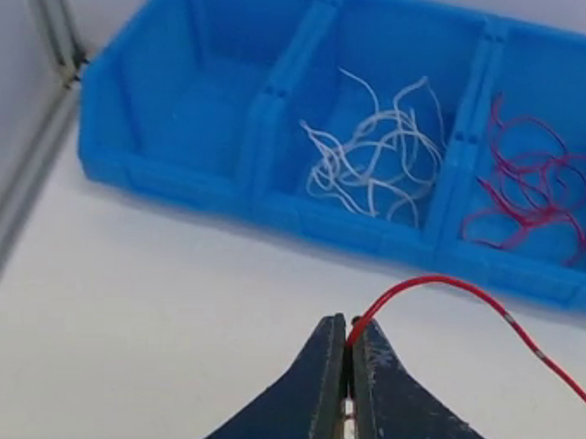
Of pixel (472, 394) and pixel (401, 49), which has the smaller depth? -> Pixel (472, 394)
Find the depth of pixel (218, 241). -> Around 58.4 cm
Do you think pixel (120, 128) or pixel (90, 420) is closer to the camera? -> Pixel (90, 420)
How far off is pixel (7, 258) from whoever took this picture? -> Around 58.6 cm
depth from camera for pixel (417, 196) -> Around 60.8 cm
